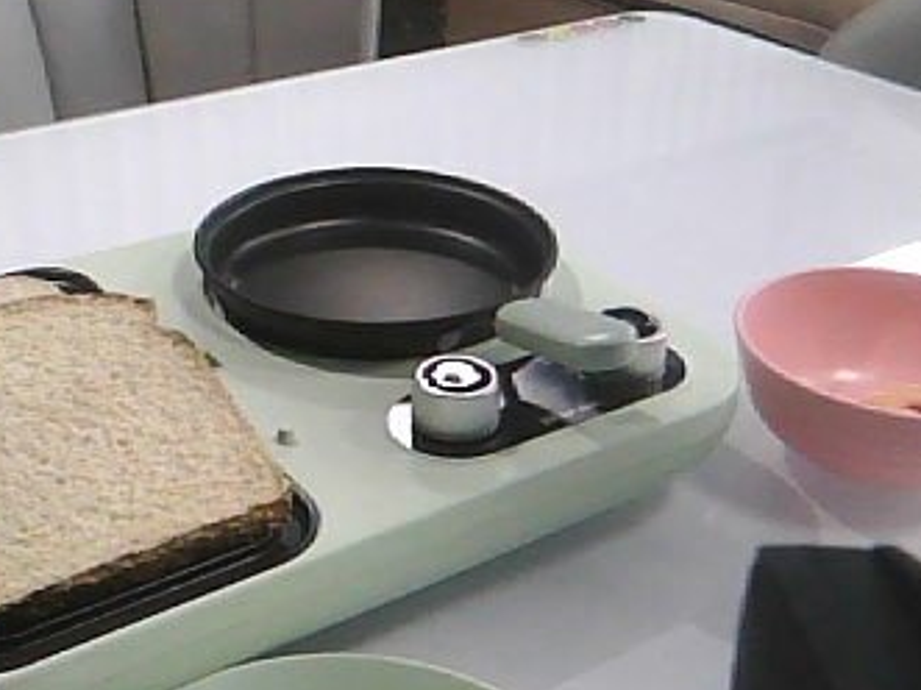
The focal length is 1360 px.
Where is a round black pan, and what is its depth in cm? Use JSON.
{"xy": [351, 262], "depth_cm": 64.7}
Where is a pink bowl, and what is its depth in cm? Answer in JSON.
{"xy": [902, 376], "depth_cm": 62.8}
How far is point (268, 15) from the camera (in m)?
1.473
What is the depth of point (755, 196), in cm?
85.5
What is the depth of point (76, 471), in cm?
45.5
